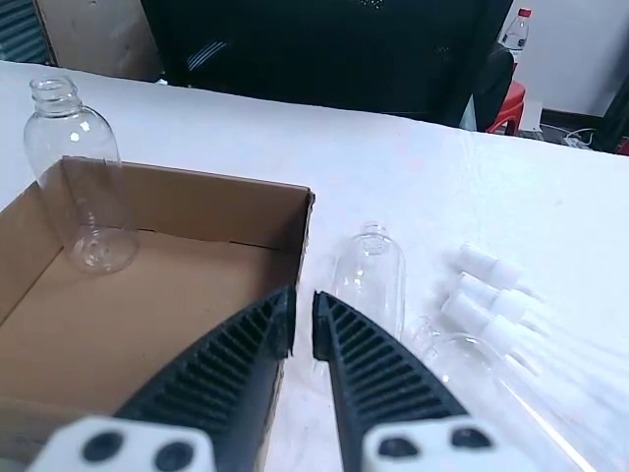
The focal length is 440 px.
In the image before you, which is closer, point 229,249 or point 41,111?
point 41,111

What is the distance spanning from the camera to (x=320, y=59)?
20.93 inches

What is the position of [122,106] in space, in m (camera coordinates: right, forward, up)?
(-0.186, 0.413, 0.120)

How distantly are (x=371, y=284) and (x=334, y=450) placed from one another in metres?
0.10

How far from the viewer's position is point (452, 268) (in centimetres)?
29.5

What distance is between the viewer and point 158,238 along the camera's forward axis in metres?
0.29

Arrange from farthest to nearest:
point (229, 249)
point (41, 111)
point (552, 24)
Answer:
point (552, 24), point (229, 249), point (41, 111)

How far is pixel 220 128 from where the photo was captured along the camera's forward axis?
401 mm

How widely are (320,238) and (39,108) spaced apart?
6.88 inches

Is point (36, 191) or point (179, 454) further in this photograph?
point (36, 191)

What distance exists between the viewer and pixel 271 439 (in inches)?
8.02

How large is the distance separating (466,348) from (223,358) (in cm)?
18.0

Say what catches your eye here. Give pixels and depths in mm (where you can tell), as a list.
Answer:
- dark chair (324, 49): 522 mm
- red stool (506, 103)

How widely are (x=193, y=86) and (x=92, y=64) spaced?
0.68 meters

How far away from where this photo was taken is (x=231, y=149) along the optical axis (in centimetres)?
37.7

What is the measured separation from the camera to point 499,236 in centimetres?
32.5

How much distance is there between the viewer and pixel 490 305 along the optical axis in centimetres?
25.2

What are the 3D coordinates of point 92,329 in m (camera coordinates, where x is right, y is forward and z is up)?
(-0.120, 0.233, -0.049)
